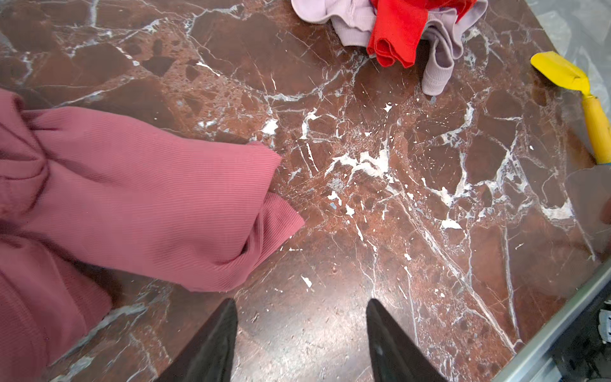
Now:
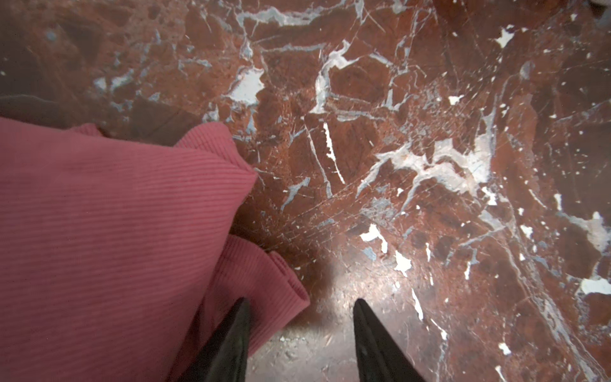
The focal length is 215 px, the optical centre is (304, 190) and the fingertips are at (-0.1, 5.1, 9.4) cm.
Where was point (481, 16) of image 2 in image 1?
[375, 98]
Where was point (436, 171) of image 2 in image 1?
[362, 166]
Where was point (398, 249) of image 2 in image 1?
[347, 203]
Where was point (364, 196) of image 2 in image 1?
[328, 177]
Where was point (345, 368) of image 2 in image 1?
[324, 266]
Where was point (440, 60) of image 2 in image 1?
[359, 117]
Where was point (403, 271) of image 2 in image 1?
[350, 215]
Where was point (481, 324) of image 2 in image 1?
[393, 243]
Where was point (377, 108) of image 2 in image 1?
[331, 137]
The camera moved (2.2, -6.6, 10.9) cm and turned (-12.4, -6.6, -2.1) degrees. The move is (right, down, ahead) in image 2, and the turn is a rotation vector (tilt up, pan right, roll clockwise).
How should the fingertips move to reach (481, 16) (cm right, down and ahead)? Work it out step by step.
Match in image 1: (375, 98)
Lens distortion: small
Corrected for the turn = (375, 98) rotated by (12.4, 6.6, 2.1) degrees = (421, 33)
Shift in x = 421 - 481 = -60 px
Pixels from centre = 421 - 304 = 117 px
Depth = (focal length * move right - pixels from centre * move ahead) / shift = (215 * 2.2 - 117 * 10.9) / (-60) = (473 - 1275.3) / (-60) = -802.3 / (-60) = 13.4 cm
Right of the camera: about 11.1 cm
Down from the camera: about -10.2 cm
Offset = (right, down, depth) - fingertips = (11.1, -10.2, 13.4) - (-0.1, 5.1, 9.4) = (11.2, -15.3, 4.0) cm
Between the fingers? no
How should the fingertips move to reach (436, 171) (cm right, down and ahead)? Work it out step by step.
Match in image 1: (362, 166)
Lens distortion: small
Corrected for the turn = (362, 166) rotated by (12.4, 6.6, 2.1) degrees = (395, 118)
Shift in y = 118 - 171 = -53 px
Pixels from centre = 118 - 190 = -72 px
Depth = (focal length * move down - pixels from centre * move ahead) / shift = (215 * (-6.6) - (-72) * 10.9) / (-53) = (-1419 - (-784.8)) / (-53) = -634.2 / (-53) = 12.0 cm
Right of the camera = (x - centre x) * depth / focal length = (436 - 304) * 12.0 / 215 = 7.4 cm
Down from the camera = (y - centre y) * depth / focal length = (171 - 190) * 12.0 / 215 = -1.1 cm
Offset = (right, down, depth) - fingertips = (7.4, -1.1, 12.0) - (-0.1, 5.1, 9.4) = (7.5, -6.2, 2.6) cm
Between the fingers? no
